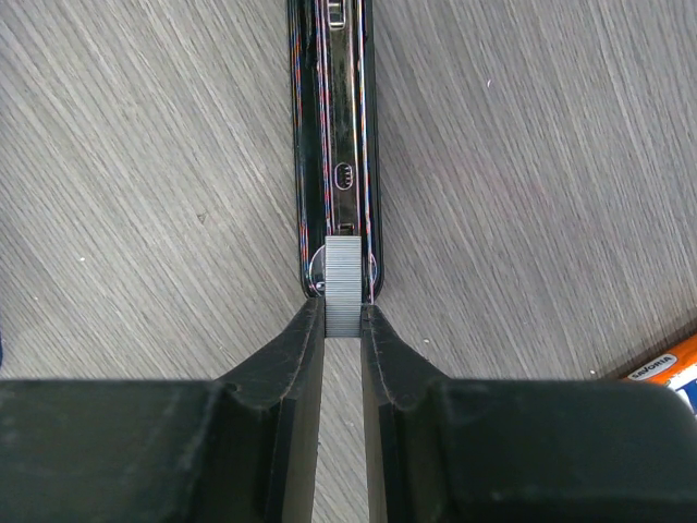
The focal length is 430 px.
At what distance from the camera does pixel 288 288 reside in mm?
187

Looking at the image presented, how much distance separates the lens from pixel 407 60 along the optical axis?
173 mm

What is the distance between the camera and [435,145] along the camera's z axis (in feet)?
0.598

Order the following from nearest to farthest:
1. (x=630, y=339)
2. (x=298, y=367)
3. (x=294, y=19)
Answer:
(x=298, y=367), (x=294, y=19), (x=630, y=339)

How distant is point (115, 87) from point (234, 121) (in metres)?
0.046

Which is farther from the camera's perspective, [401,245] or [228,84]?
[401,245]

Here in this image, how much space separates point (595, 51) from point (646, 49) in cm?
2.4

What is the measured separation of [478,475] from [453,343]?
0.593ft

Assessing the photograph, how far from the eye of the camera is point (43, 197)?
0.167 m

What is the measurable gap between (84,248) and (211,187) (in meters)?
0.058

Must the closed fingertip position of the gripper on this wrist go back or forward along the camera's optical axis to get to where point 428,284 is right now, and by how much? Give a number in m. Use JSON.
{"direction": "forward", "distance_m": 0.046}

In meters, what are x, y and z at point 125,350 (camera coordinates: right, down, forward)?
(-0.098, 0.039, 0.184)

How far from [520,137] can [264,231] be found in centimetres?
11.9

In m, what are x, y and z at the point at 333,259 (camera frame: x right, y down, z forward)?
(-0.006, 0.000, 0.144)

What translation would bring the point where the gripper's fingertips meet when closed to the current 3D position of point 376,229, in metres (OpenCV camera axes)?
(0.013, -0.030, 0.013)

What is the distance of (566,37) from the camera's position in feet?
0.589

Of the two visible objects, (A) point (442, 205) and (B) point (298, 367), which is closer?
(B) point (298, 367)

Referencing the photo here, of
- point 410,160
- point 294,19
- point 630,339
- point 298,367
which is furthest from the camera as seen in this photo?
point 630,339

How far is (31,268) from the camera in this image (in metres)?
0.172

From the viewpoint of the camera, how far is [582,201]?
19.7cm

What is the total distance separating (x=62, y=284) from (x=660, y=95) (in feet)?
0.896

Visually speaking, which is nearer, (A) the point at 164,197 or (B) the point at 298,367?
(B) the point at 298,367

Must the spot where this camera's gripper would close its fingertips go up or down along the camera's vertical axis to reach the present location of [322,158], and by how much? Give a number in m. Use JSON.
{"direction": "up", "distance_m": 0.057}

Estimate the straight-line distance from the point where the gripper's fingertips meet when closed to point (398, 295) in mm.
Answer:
52

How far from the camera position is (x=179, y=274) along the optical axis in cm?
18.0

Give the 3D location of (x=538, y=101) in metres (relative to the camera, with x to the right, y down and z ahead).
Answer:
(0.082, -0.069, 0.184)

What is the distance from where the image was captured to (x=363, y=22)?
15.7 cm
